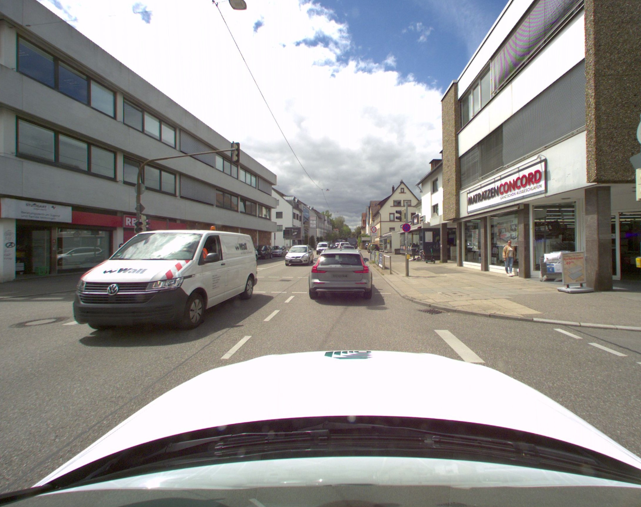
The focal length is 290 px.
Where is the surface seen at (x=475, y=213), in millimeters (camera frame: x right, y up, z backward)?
(8191, 2042, -14310)

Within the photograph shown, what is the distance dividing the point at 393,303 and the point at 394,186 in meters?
59.2

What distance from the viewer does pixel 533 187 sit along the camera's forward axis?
30.6ft

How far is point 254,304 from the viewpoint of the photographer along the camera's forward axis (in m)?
7.73

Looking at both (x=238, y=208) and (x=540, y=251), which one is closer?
(x=540, y=251)

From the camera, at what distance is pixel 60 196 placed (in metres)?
14.6

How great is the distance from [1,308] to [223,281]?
21.5ft

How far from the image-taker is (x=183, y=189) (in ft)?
78.5

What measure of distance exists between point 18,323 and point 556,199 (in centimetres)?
1552

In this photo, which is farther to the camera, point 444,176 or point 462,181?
point 444,176

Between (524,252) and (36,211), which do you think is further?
(36,211)

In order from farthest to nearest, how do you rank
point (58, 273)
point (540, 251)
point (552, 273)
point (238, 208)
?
1. point (238, 208)
2. point (58, 273)
3. point (540, 251)
4. point (552, 273)

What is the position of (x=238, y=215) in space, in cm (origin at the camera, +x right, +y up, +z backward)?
(-894, 413, -3229)

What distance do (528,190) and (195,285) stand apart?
10.9 metres

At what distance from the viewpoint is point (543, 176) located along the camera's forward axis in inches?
348

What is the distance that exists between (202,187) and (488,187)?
2313 cm

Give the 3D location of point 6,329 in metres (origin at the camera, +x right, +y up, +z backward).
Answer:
(-6.01, -1.44, -6.11)

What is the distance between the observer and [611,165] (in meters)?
6.53

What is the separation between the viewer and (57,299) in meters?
9.71

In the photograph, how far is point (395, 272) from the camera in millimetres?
15269

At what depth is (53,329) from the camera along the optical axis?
5.98m

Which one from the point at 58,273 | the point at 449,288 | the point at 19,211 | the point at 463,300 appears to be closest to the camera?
the point at 463,300

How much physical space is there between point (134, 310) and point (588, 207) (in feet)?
37.2
